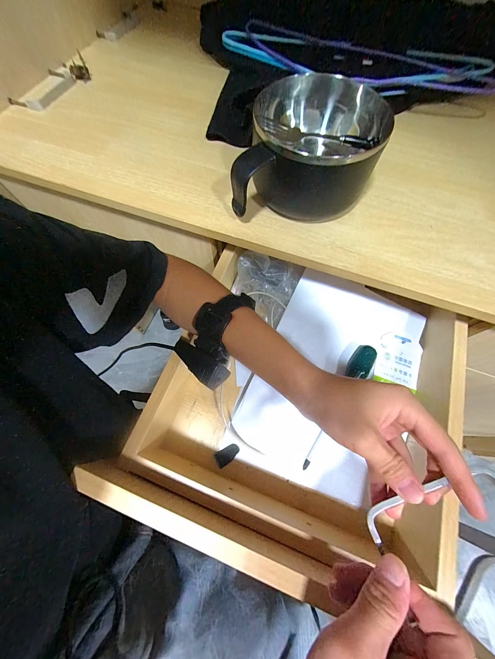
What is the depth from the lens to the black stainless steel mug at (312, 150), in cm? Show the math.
Edges: (236, 158), (380, 157)
Real size parallel to the image plane: about 16.9 cm
Size in pixels = sqrt((380 - 236)^2 + (158 - 157)^2) = 144 px
Focal length: about 240 px
Distance = focal length * real size / size in pixels = 240 * 16.9 / 144 = 28.2 cm
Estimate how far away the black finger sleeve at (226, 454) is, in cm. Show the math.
Edges: (215, 461), (239, 448)
Real size parallel to the image plane: about 3.8 cm
Size in pixels = sqrt((239 - 215)^2 + (461 - 448)^2) = 27 px
Distance = focal length * real size / size in pixels = 240 * 3.8 / 27 = 33.8 cm
